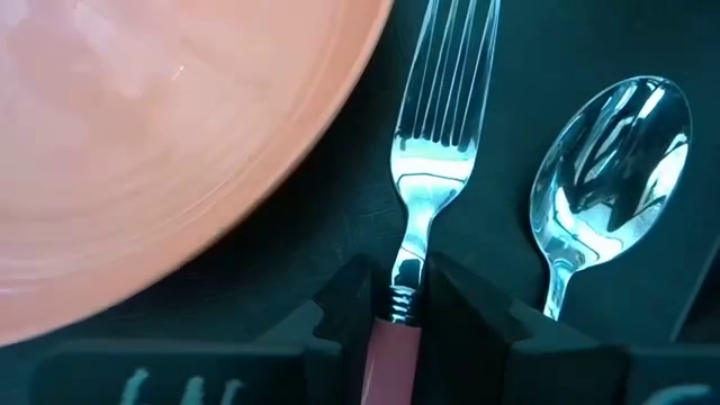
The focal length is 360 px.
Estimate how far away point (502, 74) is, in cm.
11.7
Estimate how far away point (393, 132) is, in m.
0.116
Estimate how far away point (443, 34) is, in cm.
11.6
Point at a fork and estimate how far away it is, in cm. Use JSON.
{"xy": [439, 128], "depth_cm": 11.3}
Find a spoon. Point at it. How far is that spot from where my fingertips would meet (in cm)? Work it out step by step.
Where the fingertips would meet: pixel (396, 266), depth ≈ 10.9 cm
Spoon: pixel (611, 168), depth ≈ 10.4 cm
Ahead = object depth - fingertip depth = 10.4 - 10.9 = -0.5 cm
Right of the fingertips ≈ 6.2 cm
Down from the fingertips ≈ -2.9 cm
Straight-line distance = √(ahead² + right² + down²) = √((-0.5)² + 6.2² + (-2.9)²) = 6.9 cm
